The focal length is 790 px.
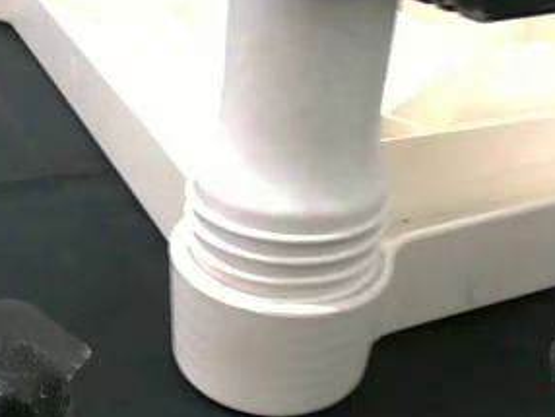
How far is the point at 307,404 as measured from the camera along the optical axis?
201mm

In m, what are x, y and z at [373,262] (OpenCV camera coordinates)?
(0.023, 0.013, 0.188)

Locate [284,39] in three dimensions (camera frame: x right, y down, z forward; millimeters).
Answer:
(1, -31, 152)

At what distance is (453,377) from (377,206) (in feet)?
0.237

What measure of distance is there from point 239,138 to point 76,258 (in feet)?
0.373

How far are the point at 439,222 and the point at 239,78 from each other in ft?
0.262

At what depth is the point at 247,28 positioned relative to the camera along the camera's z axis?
0.155 metres

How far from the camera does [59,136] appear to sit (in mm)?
342

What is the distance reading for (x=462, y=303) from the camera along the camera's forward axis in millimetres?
232

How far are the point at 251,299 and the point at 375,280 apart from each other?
0.031 m

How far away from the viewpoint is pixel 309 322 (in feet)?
0.603

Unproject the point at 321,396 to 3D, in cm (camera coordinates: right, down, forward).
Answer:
(1.1, 4.8, 20.1)

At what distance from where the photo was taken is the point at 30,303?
23.9cm

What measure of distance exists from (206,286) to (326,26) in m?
0.068

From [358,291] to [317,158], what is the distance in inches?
1.47

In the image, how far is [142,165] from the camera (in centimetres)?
27.6

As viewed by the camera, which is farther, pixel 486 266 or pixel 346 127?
pixel 486 266

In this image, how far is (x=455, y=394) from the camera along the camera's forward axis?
220mm

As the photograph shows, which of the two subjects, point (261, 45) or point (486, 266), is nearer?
point (261, 45)

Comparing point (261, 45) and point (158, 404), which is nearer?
point (261, 45)

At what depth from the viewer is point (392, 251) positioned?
20.3 cm
